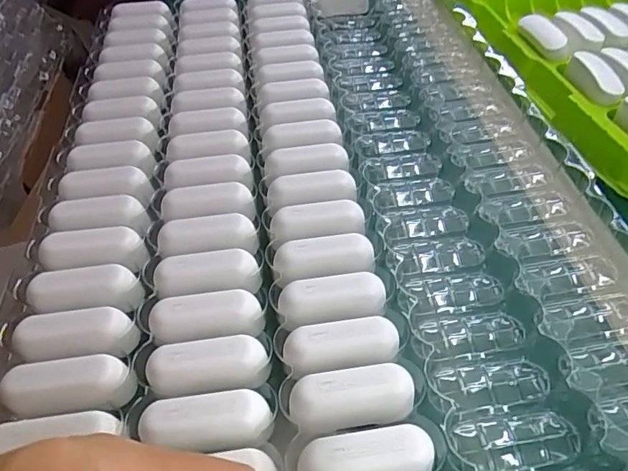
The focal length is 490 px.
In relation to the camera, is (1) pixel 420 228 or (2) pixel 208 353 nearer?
(2) pixel 208 353

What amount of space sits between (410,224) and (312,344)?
130 millimetres

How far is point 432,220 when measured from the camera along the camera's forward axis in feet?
1.163

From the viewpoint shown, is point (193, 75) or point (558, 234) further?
point (193, 75)

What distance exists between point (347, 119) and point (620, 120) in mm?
220

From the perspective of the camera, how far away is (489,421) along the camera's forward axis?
0.846 feet

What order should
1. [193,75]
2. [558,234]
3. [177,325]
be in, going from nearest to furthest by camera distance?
[177,325] < [558,234] < [193,75]

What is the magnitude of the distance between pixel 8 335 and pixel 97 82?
0.857ft

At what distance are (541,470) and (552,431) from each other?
0.023 metres

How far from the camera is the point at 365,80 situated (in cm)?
48.1

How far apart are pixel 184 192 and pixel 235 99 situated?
0.392ft

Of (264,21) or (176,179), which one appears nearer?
(176,179)

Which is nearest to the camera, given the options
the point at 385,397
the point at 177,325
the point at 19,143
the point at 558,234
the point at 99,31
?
the point at 385,397

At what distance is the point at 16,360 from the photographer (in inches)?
10.46

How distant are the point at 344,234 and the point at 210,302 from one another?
0.309 ft

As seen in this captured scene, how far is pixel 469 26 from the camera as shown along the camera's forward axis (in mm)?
494

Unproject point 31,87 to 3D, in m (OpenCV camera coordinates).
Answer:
(-0.566, -0.295, 0.986)

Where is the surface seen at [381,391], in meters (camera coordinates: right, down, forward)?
(0.033, 0.077, 0.244)

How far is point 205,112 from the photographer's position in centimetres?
40.8

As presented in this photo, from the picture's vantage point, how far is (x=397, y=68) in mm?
481

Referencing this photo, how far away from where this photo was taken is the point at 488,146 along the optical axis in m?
0.405

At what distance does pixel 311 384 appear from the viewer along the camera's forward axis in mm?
248

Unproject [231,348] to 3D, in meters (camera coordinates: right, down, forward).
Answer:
(-0.044, 0.061, 0.264)
